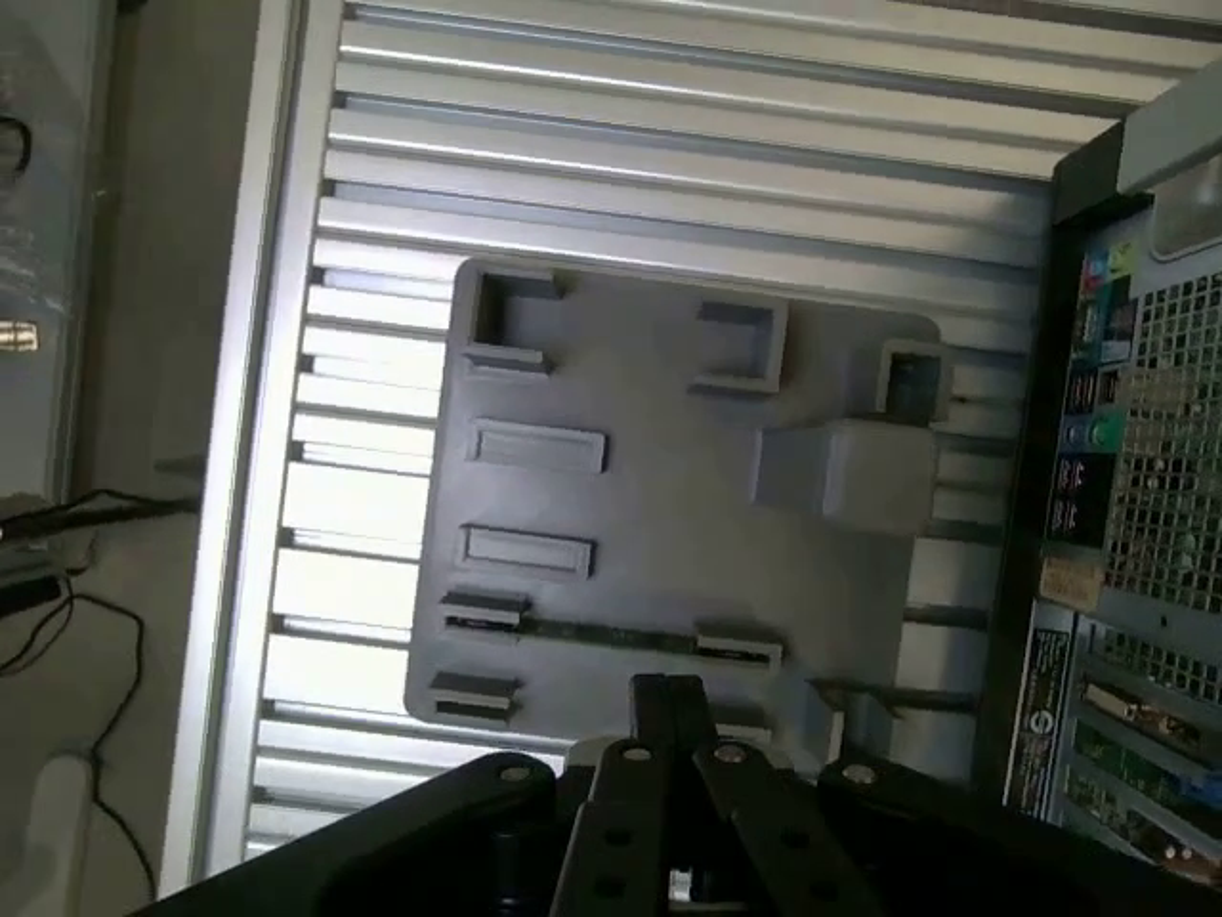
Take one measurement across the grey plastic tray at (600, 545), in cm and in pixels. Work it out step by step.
Real span ≈ 21.6 cm
Opposite edges: (432, 487), (912, 546)
Apparent span = √((912 - 432)² + (546 - 487)²) = 484 px
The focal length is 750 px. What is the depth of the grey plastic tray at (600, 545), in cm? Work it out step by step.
Distance from the camera = focal length × real span / apparent span = 750 × 21.6 / 484 = 33.5 cm
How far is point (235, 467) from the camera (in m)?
0.34
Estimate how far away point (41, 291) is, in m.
1.09
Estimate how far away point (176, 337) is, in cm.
119.3
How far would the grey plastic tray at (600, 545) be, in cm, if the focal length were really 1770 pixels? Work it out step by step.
Distance from the camera = focal length × real span / apparent span = 1770 × 21.6 / 484 = 79.0 cm
